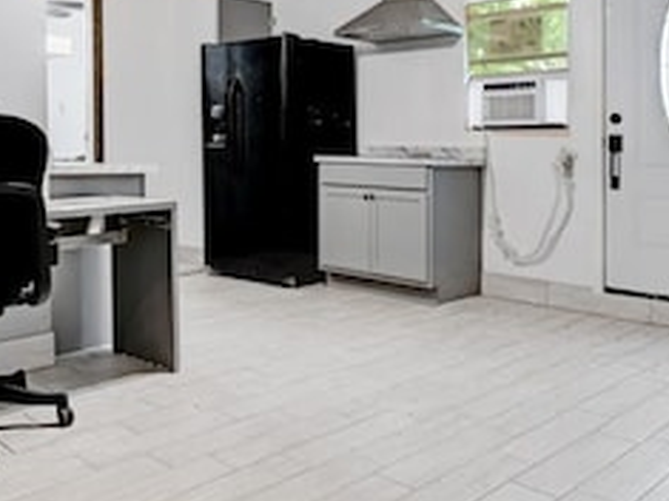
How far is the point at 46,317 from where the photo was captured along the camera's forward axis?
3360 millimetres

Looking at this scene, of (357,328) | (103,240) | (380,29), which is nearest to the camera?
(103,240)

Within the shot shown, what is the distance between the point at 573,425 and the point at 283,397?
1069mm

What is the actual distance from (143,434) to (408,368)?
4.42 feet

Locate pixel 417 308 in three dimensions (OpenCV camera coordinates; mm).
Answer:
(468, 328, 4831)

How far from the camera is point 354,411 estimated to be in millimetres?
2987

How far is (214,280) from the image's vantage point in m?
5.63

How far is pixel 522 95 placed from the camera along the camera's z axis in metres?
5.00

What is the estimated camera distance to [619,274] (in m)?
4.76

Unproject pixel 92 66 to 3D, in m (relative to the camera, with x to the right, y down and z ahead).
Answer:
(-1.91, -1.44, 5.56)

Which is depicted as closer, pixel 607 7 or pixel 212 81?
pixel 607 7

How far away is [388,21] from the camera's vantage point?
199 inches

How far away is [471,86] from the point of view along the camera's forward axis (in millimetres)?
5245

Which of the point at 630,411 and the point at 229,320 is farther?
the point at 229,320

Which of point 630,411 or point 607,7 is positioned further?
point 607,7

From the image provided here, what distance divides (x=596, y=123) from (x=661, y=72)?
1.49 ft

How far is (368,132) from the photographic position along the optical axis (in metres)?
5.91

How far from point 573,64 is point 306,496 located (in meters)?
3.45

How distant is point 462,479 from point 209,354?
5.18 ft

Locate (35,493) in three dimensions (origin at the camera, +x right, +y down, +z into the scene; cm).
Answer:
(-88, 69, 219)

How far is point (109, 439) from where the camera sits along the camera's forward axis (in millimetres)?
2596

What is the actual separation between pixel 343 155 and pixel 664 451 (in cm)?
353

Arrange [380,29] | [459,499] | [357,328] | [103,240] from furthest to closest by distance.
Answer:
[380,29] → [357,328] → [103,240] → [459,499]
